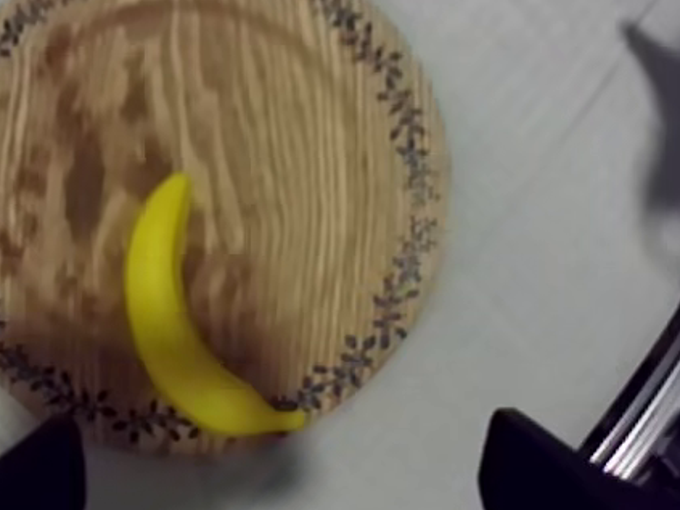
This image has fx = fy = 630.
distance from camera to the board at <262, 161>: 36 cm
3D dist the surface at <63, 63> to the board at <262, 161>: 14 cm
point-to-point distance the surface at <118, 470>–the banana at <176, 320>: 10 cm
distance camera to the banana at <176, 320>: 33 cm
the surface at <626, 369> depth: 39 cm
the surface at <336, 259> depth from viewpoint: 36 cm
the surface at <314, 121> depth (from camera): 36 cm
